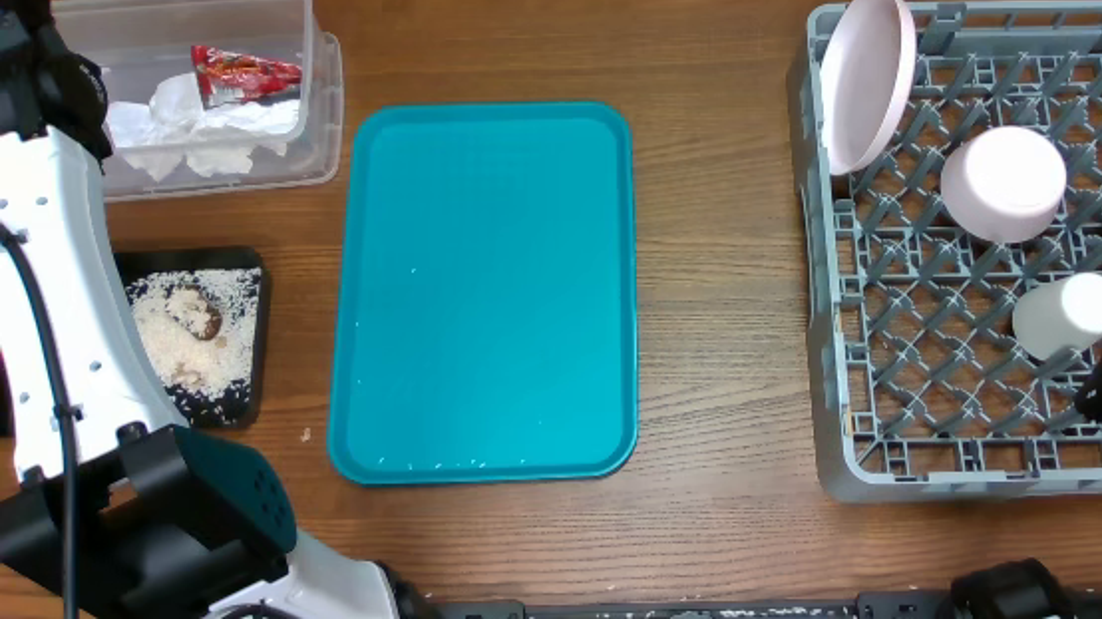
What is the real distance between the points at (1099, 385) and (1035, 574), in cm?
27.6
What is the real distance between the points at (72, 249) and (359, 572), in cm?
32.1
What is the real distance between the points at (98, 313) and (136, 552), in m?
0.121
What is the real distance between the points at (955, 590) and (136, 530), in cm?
59.0
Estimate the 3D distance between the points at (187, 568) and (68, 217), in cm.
18.6
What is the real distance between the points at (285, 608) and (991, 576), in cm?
51.4
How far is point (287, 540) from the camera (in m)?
0.483
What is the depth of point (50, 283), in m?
0.437
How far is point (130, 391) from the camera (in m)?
0.425
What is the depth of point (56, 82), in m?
0.483
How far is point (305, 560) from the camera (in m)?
0.565
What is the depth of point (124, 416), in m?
0.417
